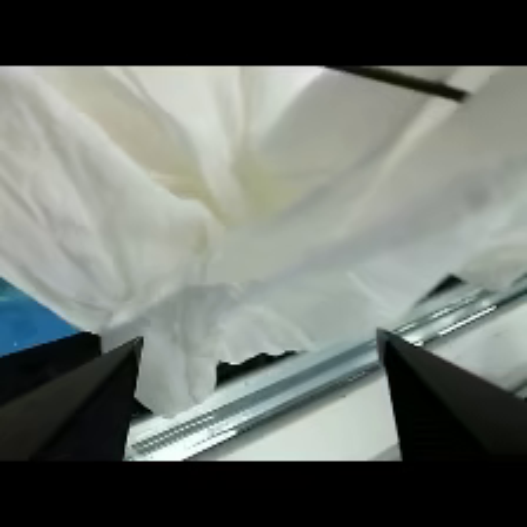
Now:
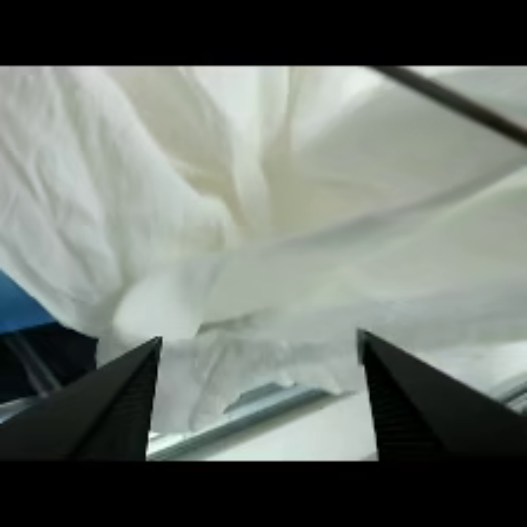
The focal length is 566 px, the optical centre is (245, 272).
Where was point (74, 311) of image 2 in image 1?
[84, 314]
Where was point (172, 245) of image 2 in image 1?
[161, 246]
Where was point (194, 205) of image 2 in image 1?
[174, 207]
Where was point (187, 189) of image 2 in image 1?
[165, 193]
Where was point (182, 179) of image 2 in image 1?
[160, 186]
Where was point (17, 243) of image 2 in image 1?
[25, 261]
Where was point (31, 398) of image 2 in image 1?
hidden
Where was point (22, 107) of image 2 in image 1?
[15, 143]
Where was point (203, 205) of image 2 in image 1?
[182, 207]
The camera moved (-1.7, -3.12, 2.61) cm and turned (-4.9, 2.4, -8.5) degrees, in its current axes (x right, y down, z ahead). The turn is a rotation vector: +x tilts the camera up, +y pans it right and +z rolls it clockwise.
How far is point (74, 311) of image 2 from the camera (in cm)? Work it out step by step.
Same point in image 1: (84, 314)
Lens distortion: small
With the camera's turn undone = (84, 314) rotated by (4.9, -2.4, 8.5) degrees = (57, 240)
Shift in y = 240 - 311 = -71 px
Pixels from centre = 240 - 272 = -32 px
Depth = (focal length * move down - pixels from centre * move ahead) / shift = (566 * (-3.12) - (-32) * 2.61) / (-71) = (-1765.92 - (-83.52)) / (-71) = -1682.4 / (-71) = 23.7 cm
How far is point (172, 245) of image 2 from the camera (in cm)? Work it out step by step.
Same point in image 1: (161, 246)
Lens distortion: small
With the camera's turn undone = (161, 246) rotated by (4.9, -2.4, 8.5) degrees = (144, 183)
Shift in y = 183 - 245 = -62 px
Pixels from centre = 183 - 272 = -89 px
Depth = (focal length * move down - pixels from centre * move ahead) / shift = (566 * (-3.12) - (-89) * 2.61) / (-62) = (-1765.92 - (-232.29)) / (-62) = -1533.63 / (-62) = 24.7 cm
